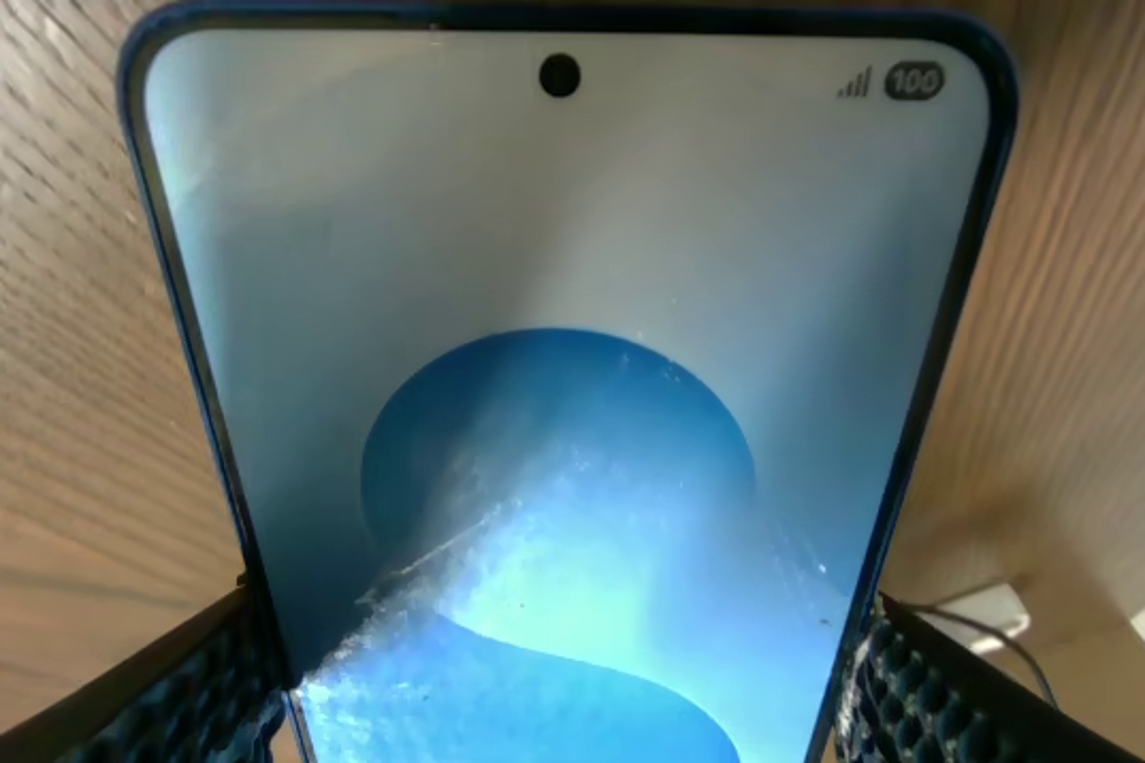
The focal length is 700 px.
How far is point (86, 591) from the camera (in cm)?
20.3
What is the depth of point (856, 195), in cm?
6.2
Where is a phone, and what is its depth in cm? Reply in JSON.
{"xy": [570, 241], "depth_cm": 6.5}
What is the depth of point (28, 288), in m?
0.119
